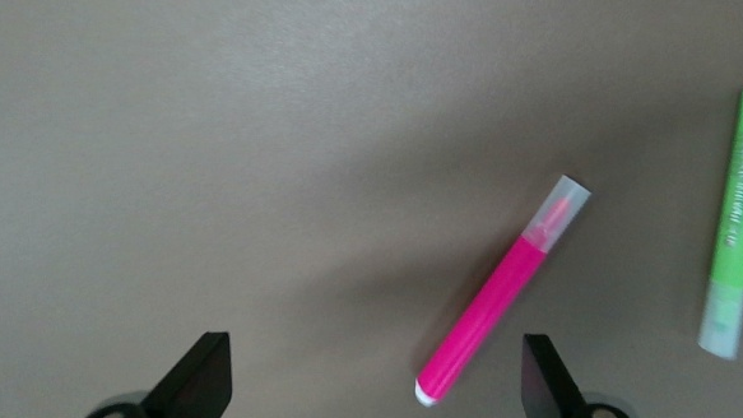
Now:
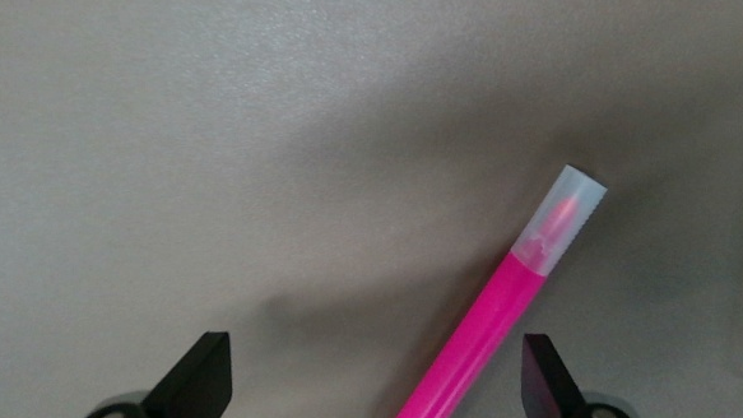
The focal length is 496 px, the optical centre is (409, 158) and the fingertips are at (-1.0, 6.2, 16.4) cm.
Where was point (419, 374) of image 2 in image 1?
[453, 320]
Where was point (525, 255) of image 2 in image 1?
[532, 237]
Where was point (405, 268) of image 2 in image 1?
[444, 245]
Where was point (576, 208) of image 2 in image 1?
[569, 205]
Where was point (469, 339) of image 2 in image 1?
[490, 296]
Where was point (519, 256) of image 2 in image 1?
[527, 238]
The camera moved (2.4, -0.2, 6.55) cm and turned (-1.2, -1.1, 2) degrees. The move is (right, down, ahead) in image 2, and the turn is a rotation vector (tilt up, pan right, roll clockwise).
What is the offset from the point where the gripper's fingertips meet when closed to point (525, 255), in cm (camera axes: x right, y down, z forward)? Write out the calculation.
Match in image 1: (532, 237)
Lens distortion: small
Without the rotation = (532, 237) rotated by (1.2, 1.1, -2) degrees = (544, 222)
Shift in y = 222 - 255 = -33 px
Pixels from centre = 222 - 158 = 64 px
Depth = (focal length × move down - pixels from centre × move ahead) / shift = (496 × (-0.2) - 64 × 6.55) / (-33) = (-99.2 - 419.2) / (-33) = -518.4 / (-33) = 15.7 cm
Right of the camera = (x - centre x) × depth / focal length = (525 - 409) × 15.7 / 496 = 3.7 cm
Down from the camera = (y - centre y) × depth / focal length = (255 - 158) × 15.7 / 496 = 3.1 cm
From the fingertips = (right, down, depth) - fingertips = (3.7, 3.1, 15.7) - (-1.0, 6.2, 16.4) = (4.7, -3.1, -0.7) cm
If I closed now, would that point be between the fingertips? no
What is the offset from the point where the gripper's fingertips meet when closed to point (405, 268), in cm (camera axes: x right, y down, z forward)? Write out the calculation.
Match in image 1: (444, 245)
Lens distortion: small
Without the rotation = (444, 245) rotated by (1.2, 1.1, -2) degrees = (456, 233)
Shift in x = 456 - 405 = 51 px
Pixels from centre = 456 - 409 = 47 px
Depth = (focal length × move right - pixels from centre × move ahead) / shift = (496 × 2.4 - 47 × 6.55) / 51 = (1190.4 - 307.85) / 51 = 882.55 / 51 = 17.3 cm
Right of the camera = (x - centre x) × depth / focal length = (405 - 409) × 17.3 / 496 = -0.1 cm
Down from the camera = (y - centre y) × depth / focal length = (268 - 158) × 17.3 / 496 = 3.8 cm
From the fingertips = (right, down, depth) - fingertips = (-0.1, 3.8, 17.3) - (-1.0, 6.2, 16.4) = (0.9, -2.4, 0.9) cm
If I closed now, would that point be between the fingertips? no
